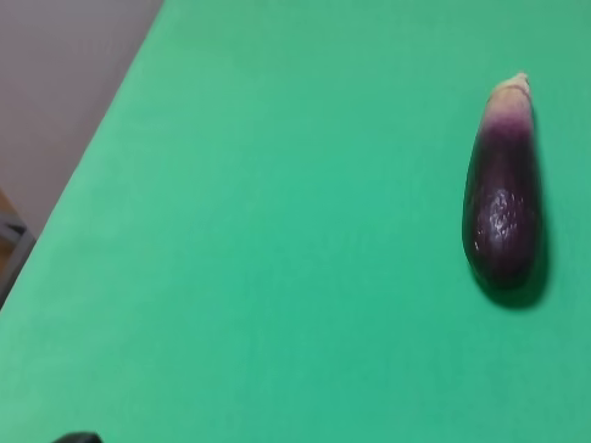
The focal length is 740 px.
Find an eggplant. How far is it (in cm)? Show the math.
Pixel: (503, 213)
Edge pixels: (467, 181), (539, 181)
Size in pixels = 539 - 467 = 72 px
True size ≈ 3.9 cm
Distance = focal length × true size / size in pixels = 740 × 3.9 / 72 = 40.1 cm
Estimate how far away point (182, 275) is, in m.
0.42
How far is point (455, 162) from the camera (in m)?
0.46
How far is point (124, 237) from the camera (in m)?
0.43
